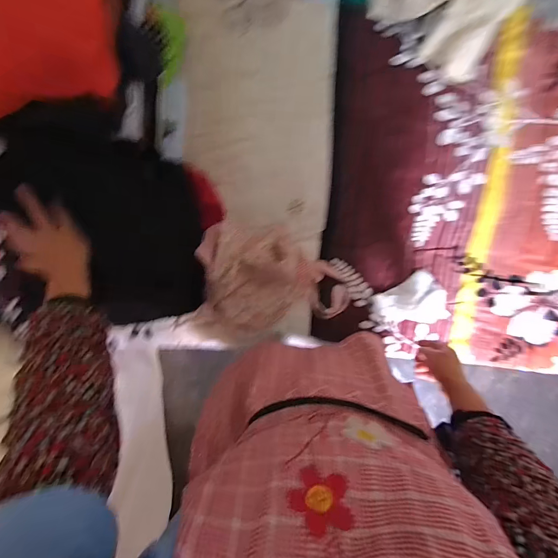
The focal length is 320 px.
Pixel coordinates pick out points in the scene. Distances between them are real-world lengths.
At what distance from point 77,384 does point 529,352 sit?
2.810 feet

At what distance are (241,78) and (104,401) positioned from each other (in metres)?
0.636

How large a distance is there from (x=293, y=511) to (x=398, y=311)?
58.6 cm

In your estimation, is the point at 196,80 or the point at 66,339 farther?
the point at 196,80

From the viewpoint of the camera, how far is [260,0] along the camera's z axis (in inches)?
23.39

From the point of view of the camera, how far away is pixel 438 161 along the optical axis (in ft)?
2.135

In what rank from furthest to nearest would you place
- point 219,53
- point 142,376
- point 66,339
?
point 142,376, point 219,53, point 66,339

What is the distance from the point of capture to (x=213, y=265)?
2.209 feet

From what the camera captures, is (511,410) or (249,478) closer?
(249,478)

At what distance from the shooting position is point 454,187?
65.7 centimetres

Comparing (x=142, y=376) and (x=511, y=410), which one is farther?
(x=511, y=410)

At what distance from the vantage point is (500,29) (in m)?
0.576

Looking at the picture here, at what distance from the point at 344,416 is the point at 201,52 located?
715 millimetres

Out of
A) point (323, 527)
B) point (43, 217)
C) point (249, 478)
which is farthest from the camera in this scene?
point (43, 217)

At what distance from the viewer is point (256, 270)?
2.221 feet

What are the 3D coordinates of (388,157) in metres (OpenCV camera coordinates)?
(0.230, -0.259, 0.677)

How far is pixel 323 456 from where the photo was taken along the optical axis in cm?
26.2

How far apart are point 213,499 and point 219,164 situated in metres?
0.612

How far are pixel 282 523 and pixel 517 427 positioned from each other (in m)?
1.530

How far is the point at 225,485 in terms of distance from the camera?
24.2 centimetres

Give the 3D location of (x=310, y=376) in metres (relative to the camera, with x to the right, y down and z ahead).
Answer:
(0.048, 0.150, 0.502)

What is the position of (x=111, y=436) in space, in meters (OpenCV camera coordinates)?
(-0.164, 0.153, 0.316)

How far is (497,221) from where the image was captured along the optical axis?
2.199 ft
